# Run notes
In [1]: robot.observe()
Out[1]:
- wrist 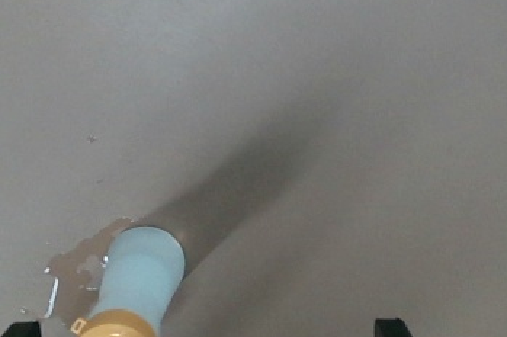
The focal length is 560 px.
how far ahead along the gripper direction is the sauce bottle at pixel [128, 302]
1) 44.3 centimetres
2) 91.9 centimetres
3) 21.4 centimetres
3)
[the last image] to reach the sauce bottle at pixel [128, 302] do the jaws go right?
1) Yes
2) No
2)
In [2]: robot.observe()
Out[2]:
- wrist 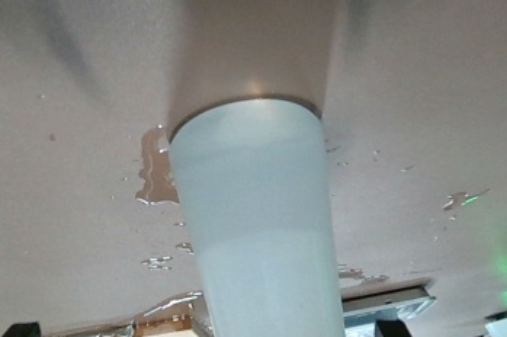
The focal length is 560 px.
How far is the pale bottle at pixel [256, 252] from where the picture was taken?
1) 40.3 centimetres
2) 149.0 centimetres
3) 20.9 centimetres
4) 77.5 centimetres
3)
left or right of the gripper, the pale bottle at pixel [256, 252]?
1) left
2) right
2)
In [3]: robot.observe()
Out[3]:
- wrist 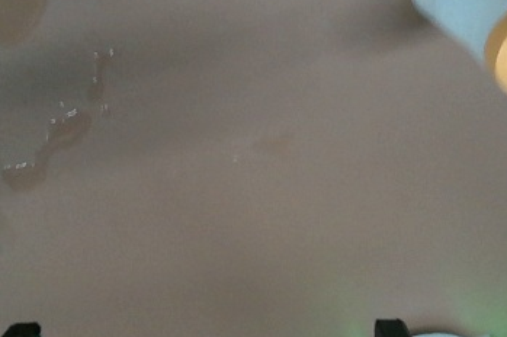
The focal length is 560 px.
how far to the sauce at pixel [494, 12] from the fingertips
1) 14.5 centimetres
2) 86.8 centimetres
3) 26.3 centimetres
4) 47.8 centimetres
3)
